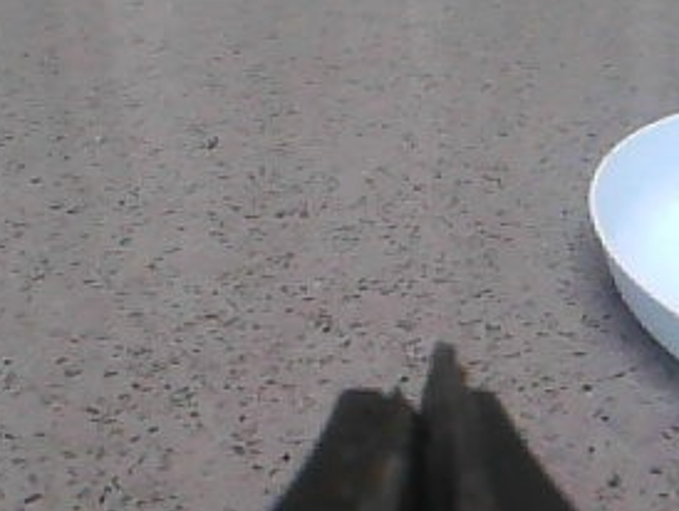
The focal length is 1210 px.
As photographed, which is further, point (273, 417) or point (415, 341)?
point (415, 341)

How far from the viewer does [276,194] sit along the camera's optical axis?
36.3 centimetres

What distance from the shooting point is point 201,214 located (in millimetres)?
350

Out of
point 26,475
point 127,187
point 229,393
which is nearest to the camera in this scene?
point 26,475

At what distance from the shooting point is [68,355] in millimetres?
285

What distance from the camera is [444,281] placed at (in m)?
0.31

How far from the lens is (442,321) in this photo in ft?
0.97

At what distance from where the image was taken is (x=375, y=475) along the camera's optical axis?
0.10 metres

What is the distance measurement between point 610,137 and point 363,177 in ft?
0.29

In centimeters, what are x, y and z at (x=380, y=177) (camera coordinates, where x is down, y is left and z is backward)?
(-2.4, -1.3, -37.3)

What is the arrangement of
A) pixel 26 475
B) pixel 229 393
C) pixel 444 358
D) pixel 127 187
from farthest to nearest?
pixel 127 187
pixel 229 393
pixel 26 475
pixel 444 358

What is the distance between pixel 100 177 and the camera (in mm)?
376

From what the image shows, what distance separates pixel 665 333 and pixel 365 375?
0.07 meters

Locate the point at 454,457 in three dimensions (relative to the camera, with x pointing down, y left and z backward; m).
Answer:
(0.016, -0.009, -0.098)

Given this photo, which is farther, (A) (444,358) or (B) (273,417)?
(B) (273,417)

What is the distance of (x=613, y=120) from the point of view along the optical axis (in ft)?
1.36

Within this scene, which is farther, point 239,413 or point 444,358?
point 239,413

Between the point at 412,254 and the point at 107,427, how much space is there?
101mm

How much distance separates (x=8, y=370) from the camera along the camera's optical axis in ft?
0.92

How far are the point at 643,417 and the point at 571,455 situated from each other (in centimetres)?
2.1

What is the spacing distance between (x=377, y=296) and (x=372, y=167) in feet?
0.27

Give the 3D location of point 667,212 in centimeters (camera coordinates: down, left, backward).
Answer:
(-1.2, -9.3, -33.8)

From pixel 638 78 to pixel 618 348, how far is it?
198mm
